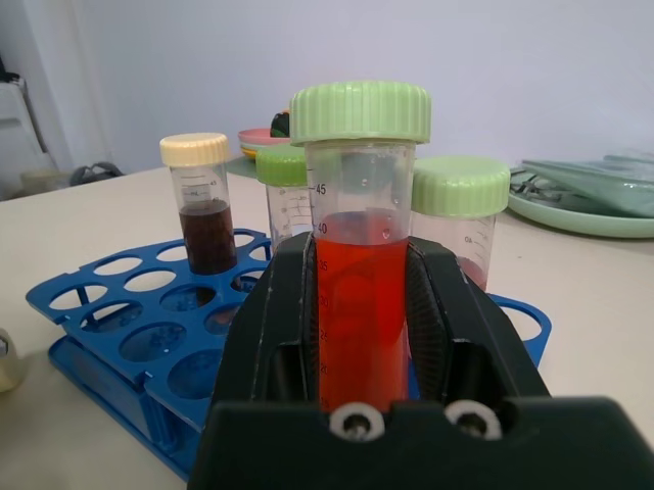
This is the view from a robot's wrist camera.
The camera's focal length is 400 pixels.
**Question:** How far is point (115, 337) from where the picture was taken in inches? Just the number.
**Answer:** 6.8

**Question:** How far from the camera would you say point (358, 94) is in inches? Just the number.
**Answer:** 3.1

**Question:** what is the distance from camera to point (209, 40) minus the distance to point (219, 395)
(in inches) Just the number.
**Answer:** 29.6

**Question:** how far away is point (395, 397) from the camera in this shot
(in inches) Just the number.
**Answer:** 4.3

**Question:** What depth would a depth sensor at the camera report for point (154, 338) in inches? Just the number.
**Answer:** 6.9

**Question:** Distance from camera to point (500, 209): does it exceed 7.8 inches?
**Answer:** Nope

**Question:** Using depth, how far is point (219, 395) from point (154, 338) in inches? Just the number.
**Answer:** 4.9

